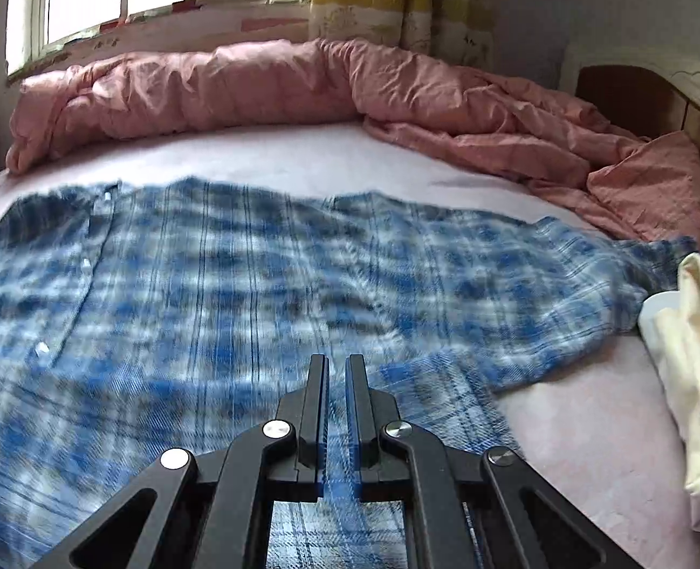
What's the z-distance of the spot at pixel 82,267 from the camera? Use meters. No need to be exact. ~0.23 meters
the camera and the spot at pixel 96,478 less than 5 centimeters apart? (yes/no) no
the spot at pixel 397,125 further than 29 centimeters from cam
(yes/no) yes
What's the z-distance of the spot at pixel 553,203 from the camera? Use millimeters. ~444 millimeters
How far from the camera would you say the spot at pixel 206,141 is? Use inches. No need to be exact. ~23 inches
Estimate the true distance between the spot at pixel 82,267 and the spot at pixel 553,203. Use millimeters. ~620 millimeters
